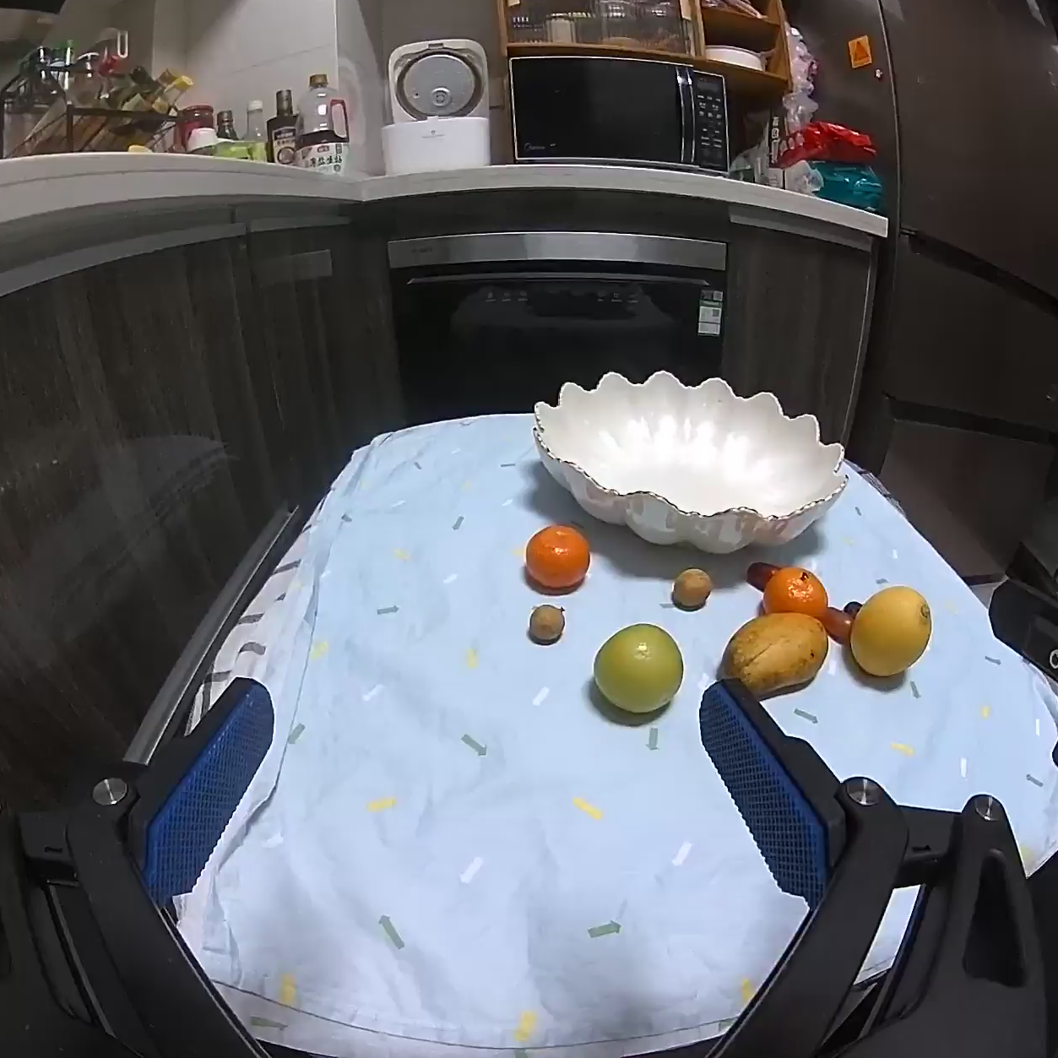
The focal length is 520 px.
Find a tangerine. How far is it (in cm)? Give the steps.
Position in the image: (556, 552)
Opposite edges: (525, 557), (589, 557)
Apparent size = 589 - 525 = 64 px
True size ≈ 4.4 cm
Distance from the camera = focal length × true size / apparent size = 520 × 4.4 / 64 = 35.8 cm
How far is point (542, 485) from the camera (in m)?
0.481
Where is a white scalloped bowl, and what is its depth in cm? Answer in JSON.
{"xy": [710, 469], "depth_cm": 49.4}
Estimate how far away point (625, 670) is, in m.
0.249
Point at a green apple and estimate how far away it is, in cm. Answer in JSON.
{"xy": [640, 667], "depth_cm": 24.7}
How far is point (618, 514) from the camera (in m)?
0.367
